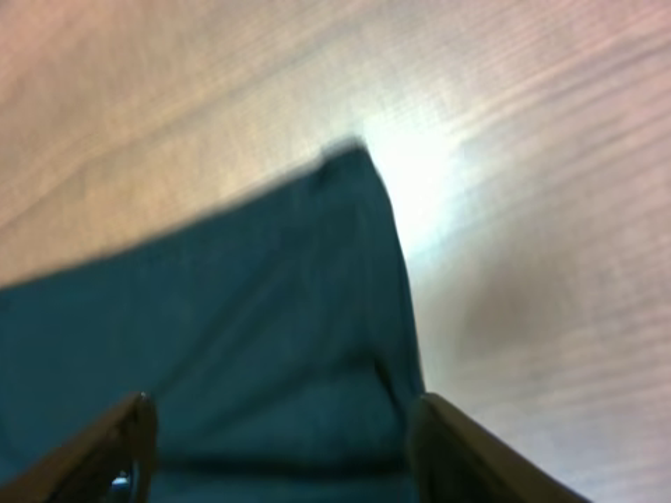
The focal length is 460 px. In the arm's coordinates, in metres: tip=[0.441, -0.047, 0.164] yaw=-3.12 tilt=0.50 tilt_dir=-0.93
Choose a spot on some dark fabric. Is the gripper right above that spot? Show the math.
Dark fabric: pixel (243, 319)
Going straight down, the gripper lands at: (373, 302)
Offset right in the picture ≈ -0.080 m
Offset up in the picture ≈ -0.014 m
Picture right, in the arm's axes = (cos(yaw), sin(yaw)) = (cos(-3.12), sin(-3.12)) = (-1.000, -0.022)
Picture up, in the arm's axes = (-sin(yaw), cos(yaw)) = (0.022, -1.000)
Move = offset right * picture right + offset up * picture up = -0.080 * (-1.000, -0.022) + (-0.014) * (0.022, -1.000) = (0.080, 0.016) m
Target = tip + move = (0.441, -0.047) + (0.080, 0.016) = (0.521, -0.031) m
Distance to move = sqrt(0.080^2 + 0.016^2) = 0.082 m
Lined up (within 0.02 m)? 0.082 >= 0.02, so no
